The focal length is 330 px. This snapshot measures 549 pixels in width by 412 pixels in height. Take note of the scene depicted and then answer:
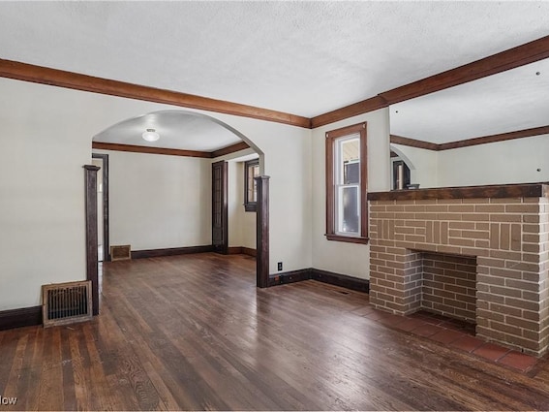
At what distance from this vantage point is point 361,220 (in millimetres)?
4443

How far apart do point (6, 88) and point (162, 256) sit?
5.06m

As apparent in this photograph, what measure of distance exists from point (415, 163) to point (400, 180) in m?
0.26

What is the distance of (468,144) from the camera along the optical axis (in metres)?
3.32

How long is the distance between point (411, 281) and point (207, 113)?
319 centimetres

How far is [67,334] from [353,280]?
3.34 metres

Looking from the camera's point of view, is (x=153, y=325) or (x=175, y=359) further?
(x=153, y=325)

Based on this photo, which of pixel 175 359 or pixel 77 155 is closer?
pixel 175 359

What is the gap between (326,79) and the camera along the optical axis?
3569 mm

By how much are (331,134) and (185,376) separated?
147 inches

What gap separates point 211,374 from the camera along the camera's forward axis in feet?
7.45

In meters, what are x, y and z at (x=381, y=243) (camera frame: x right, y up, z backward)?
(1.22, -0.43, -3.79)

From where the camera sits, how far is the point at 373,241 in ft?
12.7

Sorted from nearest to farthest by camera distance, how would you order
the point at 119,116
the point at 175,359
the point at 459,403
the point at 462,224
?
the point at 459,403, the point at 175,359, the point at 462,224, the point at 119,116

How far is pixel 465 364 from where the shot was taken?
2405 millimetres

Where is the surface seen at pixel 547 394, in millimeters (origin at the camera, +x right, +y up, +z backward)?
(1683, -1158, -2035)

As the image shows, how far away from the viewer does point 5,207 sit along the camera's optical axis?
310 centimetres

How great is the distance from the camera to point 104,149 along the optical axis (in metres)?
7.10

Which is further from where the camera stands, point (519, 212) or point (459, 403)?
point (519, 212)

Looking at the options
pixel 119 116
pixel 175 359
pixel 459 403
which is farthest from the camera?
pixel 119 116

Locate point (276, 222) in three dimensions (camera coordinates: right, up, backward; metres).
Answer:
(0.03, -0.25, -4.89)

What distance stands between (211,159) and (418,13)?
21.9ft

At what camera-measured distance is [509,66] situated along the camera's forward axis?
2.95 m
